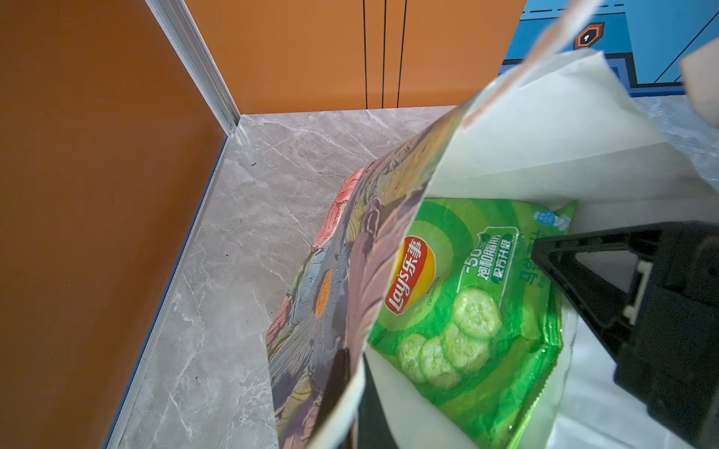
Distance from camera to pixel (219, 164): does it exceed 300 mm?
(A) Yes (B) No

A

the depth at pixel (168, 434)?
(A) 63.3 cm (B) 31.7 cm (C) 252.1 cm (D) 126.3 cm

B

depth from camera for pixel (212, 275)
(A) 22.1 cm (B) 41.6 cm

B

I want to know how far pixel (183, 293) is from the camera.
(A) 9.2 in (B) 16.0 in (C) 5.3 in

B

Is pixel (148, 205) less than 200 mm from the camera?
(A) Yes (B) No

B

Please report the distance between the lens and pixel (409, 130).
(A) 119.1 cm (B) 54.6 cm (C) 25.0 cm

B

